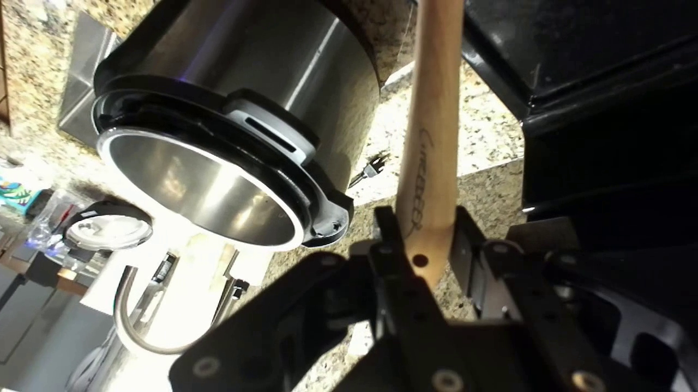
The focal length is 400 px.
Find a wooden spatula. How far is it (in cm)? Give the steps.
Position in the image: (433, 130)
Edges: (405, 140), (457, 146)
Apparent size = √((457 - 405)² + (146 - 140)²) = 52 px
Physical size ≈ 2.1 cm
Depth = focal length · physical size / apparent size = 400 · 2.1 / 52 = 16.2 cm
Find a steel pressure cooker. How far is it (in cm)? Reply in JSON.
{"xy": [306, 59], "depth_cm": 33.7}
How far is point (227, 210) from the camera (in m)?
0.45
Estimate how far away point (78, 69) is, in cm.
65.8
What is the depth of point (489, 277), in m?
0.12
